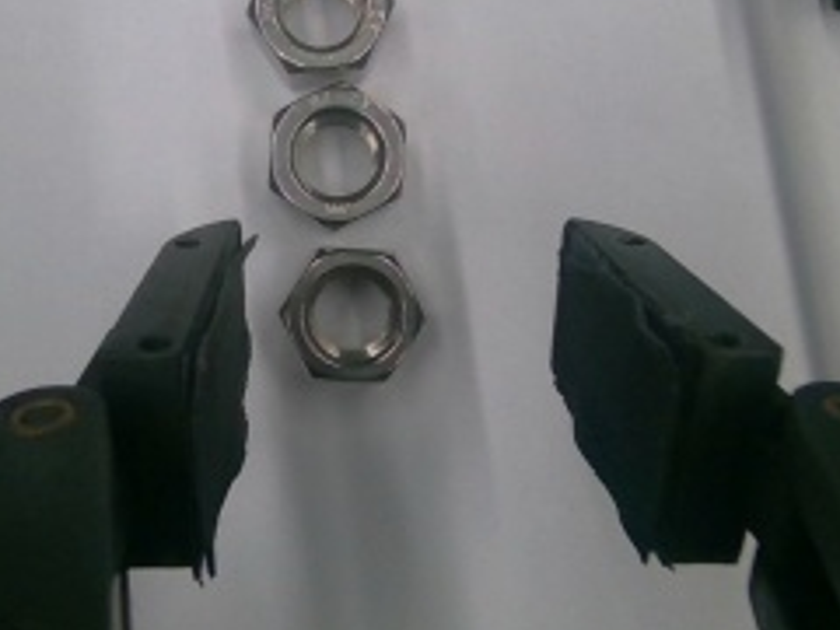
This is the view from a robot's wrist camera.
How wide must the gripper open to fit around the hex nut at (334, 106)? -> roughly 21 mm
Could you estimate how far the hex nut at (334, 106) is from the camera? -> roughly 120 mm
